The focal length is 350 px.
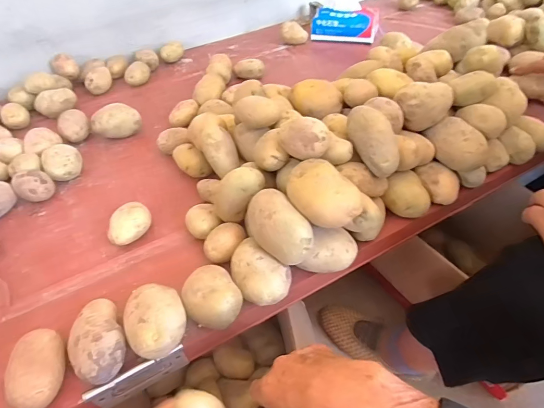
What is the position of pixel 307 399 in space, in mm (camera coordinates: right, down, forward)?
(27, 151, 271)

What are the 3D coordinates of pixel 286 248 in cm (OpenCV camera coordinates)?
(1.6, 4.8, 37.7)

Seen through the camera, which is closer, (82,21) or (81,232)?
(81,232)

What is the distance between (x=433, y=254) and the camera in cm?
65.1

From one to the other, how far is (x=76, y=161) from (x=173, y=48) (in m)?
0.44

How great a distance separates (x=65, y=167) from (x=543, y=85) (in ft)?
2.75

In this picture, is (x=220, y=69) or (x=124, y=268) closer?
(x=124, y=268)

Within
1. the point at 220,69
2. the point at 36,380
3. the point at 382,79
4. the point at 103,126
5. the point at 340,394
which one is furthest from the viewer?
the point at 220,69

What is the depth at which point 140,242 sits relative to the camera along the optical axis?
494 millimetres

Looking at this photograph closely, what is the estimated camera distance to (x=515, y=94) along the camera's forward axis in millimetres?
524

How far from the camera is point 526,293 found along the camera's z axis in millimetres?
417

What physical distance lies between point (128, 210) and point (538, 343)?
0.54 m

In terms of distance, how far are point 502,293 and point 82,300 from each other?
1.719 ft

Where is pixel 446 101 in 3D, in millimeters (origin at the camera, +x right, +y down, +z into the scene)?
(238, -139, 489)

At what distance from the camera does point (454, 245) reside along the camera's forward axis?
918 mm

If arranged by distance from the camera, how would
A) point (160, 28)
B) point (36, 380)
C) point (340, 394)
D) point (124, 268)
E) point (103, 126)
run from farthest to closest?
point (160, 28) > point (103, 126) > point (124, 268) > point (36, 380) > point (340, 394)

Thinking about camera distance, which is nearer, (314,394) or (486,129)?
(314,394)

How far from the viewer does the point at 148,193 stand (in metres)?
0.56

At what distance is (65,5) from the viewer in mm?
787

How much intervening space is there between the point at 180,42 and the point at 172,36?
0.05m

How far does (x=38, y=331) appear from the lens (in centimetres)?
37.3

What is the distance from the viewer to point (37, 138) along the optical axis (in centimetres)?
60.7

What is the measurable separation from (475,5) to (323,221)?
930 mm
